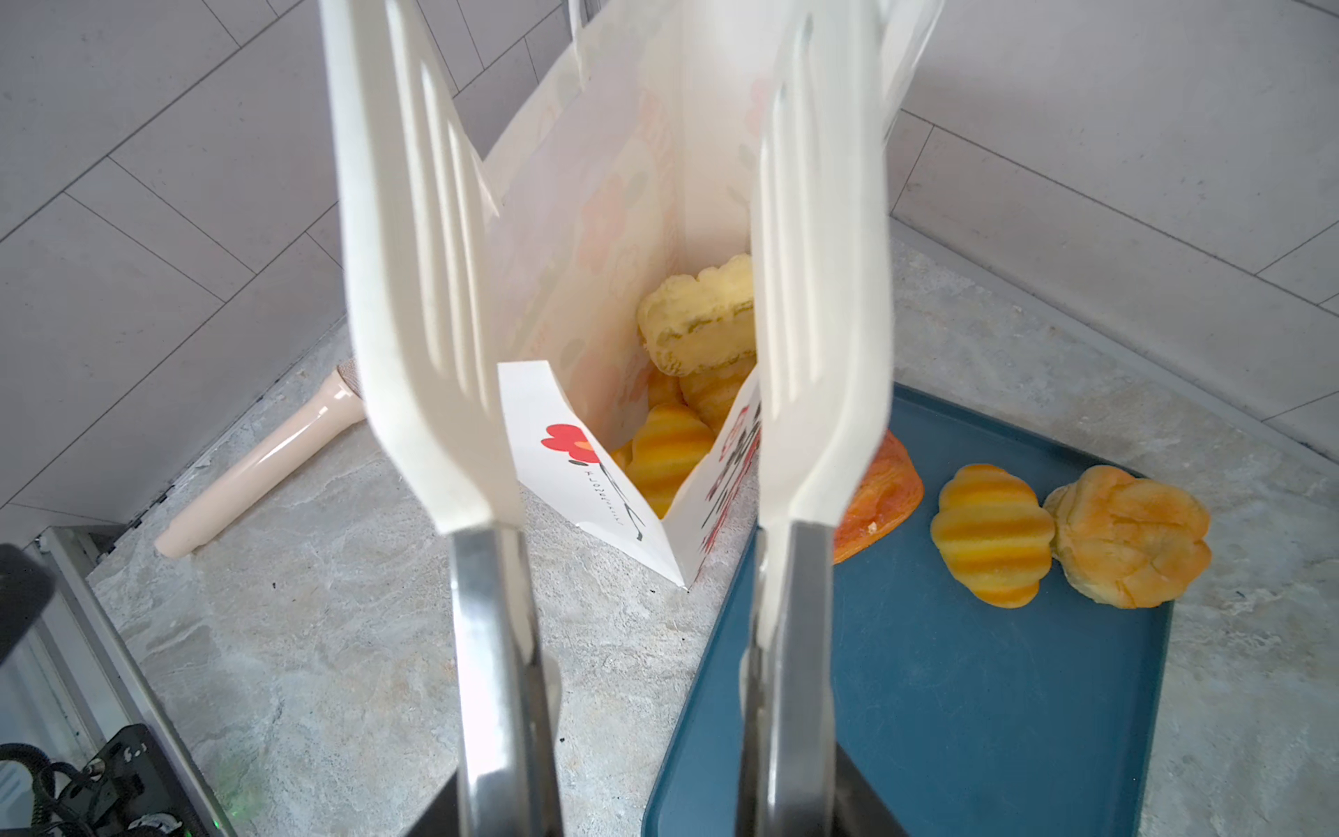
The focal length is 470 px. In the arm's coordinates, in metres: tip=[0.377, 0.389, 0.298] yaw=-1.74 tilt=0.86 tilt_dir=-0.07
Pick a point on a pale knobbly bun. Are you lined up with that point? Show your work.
Pale knobbly bun: pixel (700, 318)
Where the gripper would land if it went straight down: (682, 672)
Gap right in the image ≈ 0.021 m
Gap up in the image ≈ 0.195 m
Image right, in the arm's axes = (cos(yaw), sin(yaw)) = (cos(-1.74), sin(-1.74)) = (-0.168, -0.986)
Image up, in the arm's axes = (-sin(yaw), cos(yaw)) = (0.986, -0.168)
Move = gap right × image right + gap up × image up = 0.021 × (-0.168, -0.986) + 0.195 × (0.986, -0.168) = (0.189, -0.053) m
Goal = tip + move = (0.377, 0.389) + (0.189, -0.053) = (0.566, 0.336) m
Distance to move = √(0.189² + (-0.053)²) = 0.196 m
Lined up (within 0.02 m)? 0.196 ≥ 0.02, so no
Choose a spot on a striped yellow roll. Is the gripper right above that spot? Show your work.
Striped yellow roll: pixel (994, 536)
Where the gripper would land if it went straight down: (682, 672)
Gap right in the image ≈ 0.206 m
Gap up in the image ≈ 0.077 m
Image right, in the arm's axes = (cos(yaw), sin(yaw)) = (cos(-1.74), sin(-1.74)) = (-0.168, -0.986)
Image up, in the arm's axes = (-sin(yaw), cos(yaw)) = (0.986, -0.168)
Move = gap right × image right + gap up × image up = 0.206 × (-0.168, -0.986) + 0.077 × (0.986, -0.168) = (0.041, -0.216) m
Goal = tip + move = (0.377, 0.389) + (0.041, -0.216) = (0.418, 0.173) m
Distance to move = √(0.041² + (-0.216)²) = 0.220 m
Lined up (within 0.02 m)? 0.220 ≥ 0.02, so no
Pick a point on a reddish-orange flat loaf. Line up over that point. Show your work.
Reddish-orange flat loaf: pixel (879, 500)
Where the gripper would land if it went straight down: (682, 672)
Gap right in the image ≈ 0.146 m
Gap up in the image ≈ 0.106 m
Image right, in the arm's axes = (cos(yaw), sin(yaw)) = (cos(-1.74), sin(-1.74)) = (-0.168, -0.986)
Image up, in the arm's axes = (-sin(yaw), cos(yaw)) = (0.986, -0.168)
Move = gap right × image right + gap up × image up = 0.146 × (-0.168, -0.986) + 0.106 × (0.986, -0.168) = (0.080, -0.162) m
Goal = tip + move = (0.377, 0.389) + (0.080, -0.162) = (0.457, 0.227) m
Distance to move = √(0.080² + (-0.162)²) = 0.181 m
Lined up already (within 0.02 m)? 0.181 ≥ 0.02, so no
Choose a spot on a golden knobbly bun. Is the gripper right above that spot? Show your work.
Golden knobbly bun: pixel (1132, 545)
Where the gripper would land if it went straight down: (682, 672)
Gap right in the image ≈ 0.290 m
Gap up in the image ≈ 0.071 m
Image right, in the arm's axes = (cos(yaw), sin(yaw)) = (cos(-1.74), sin(-1.74)) = (-0.168, -0.986)
Image up, in the arm's axes = (-sin(yaw), cos(yaw)) = (0.986, -0.168)
Move = gap right × image right + gap up × image up = 0.290 × (-0.168, -0.986) + 0.071 × (0.986, -0.168) = (0.021, -0.298) m
Goal = tip + move = (0.377, 0.389) + (0.021, -0.298) = (0.398, 0.091) m
Distance to move = √(0.021² + (-0.298)²) = 0.299 m
Lined up (within 0.02 m)? 0.299 ≥ 0.02, so no
